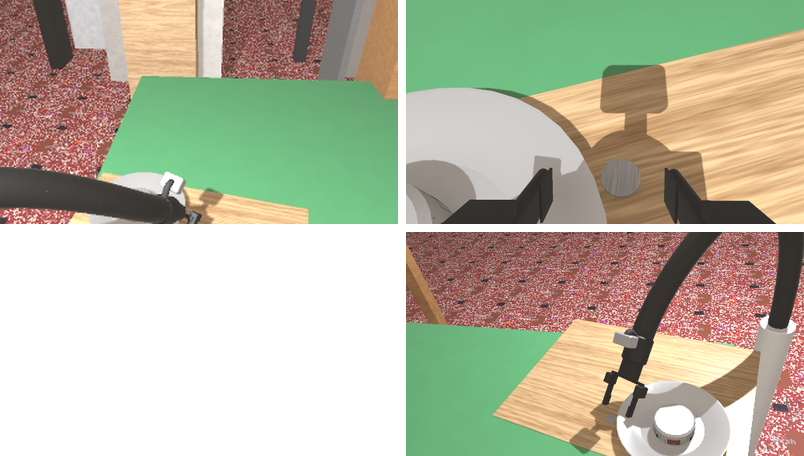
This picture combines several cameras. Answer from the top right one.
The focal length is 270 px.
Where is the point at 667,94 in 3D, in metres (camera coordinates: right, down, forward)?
(0.048, -0.014, 0.208)

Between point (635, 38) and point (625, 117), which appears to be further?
point (635, 38)

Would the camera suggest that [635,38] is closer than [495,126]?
No

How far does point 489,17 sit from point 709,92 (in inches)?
9.20

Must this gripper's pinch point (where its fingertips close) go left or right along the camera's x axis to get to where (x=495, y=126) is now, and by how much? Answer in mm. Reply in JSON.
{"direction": "left", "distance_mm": 75}

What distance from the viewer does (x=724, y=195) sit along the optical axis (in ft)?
0.53

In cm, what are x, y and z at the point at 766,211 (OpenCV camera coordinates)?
(9.1, 5.7, 15.3)

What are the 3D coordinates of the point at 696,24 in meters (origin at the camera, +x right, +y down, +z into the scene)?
(0.086, -0.082, 0.256)

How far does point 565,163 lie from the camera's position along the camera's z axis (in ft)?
0.51

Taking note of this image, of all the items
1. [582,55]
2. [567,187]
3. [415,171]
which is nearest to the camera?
[567,187]

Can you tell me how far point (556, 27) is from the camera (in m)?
0.27

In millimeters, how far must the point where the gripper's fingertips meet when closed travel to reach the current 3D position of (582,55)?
132

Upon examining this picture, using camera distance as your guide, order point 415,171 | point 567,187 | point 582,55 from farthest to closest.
point 582,55, point 415,171, point 567,187

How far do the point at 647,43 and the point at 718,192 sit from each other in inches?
5.54

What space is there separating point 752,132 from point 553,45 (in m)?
0.18

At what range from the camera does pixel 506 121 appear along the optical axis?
0.18 m

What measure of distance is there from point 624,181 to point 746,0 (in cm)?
22.8

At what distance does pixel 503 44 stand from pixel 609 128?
0.464 ft

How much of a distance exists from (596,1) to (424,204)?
0.24 metres

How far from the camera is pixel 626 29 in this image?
10.16 inches

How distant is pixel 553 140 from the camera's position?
164mm

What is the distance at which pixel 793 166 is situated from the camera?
16.8 cm

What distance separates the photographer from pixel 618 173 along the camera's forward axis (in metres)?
0.17

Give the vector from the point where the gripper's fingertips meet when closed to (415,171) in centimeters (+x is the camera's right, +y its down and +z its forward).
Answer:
(-12.7, 0.0, 3.2)

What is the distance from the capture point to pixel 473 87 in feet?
0.75
